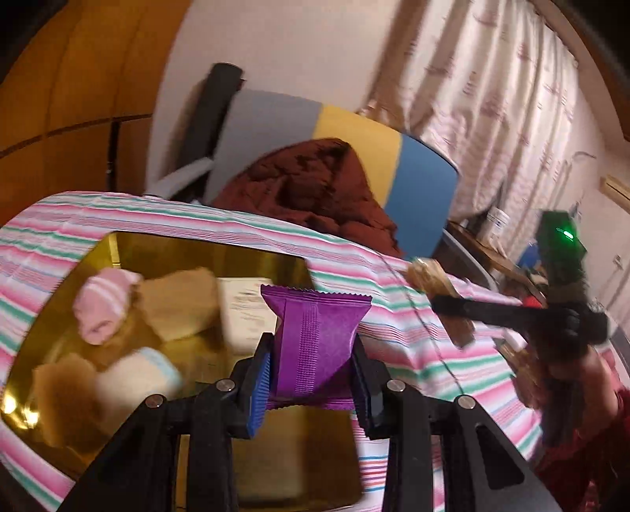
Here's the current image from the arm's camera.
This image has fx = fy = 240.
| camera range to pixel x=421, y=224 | 105.3 centimetres |
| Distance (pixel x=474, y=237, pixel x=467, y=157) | 48.0 centimetres |
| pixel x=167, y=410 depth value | 6.2 centimetres |
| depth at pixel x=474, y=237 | 120.7 centimetres |
